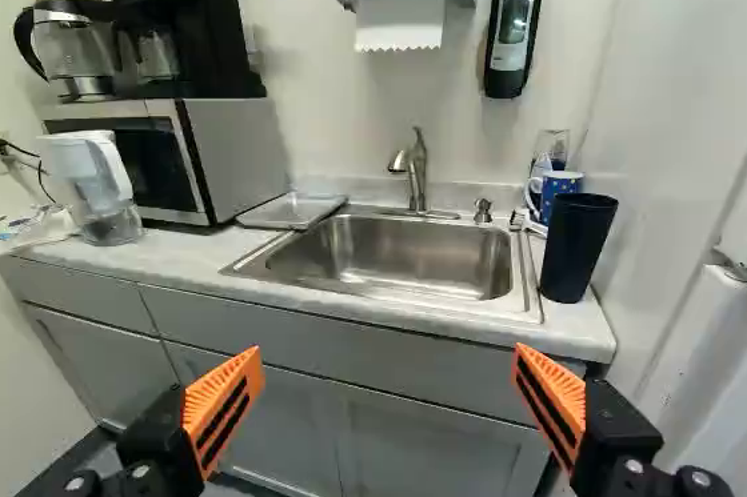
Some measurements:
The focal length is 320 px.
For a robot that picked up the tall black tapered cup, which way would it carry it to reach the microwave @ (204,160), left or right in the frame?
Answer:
left
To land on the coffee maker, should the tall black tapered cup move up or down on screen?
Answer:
up
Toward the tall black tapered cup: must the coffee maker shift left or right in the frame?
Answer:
right
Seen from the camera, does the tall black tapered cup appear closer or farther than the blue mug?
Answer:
closer
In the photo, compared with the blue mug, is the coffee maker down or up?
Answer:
up
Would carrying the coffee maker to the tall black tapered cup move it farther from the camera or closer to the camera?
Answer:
closer
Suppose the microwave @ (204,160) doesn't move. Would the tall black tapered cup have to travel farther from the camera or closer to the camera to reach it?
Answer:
farther
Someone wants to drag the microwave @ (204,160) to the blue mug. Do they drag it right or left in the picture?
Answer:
right
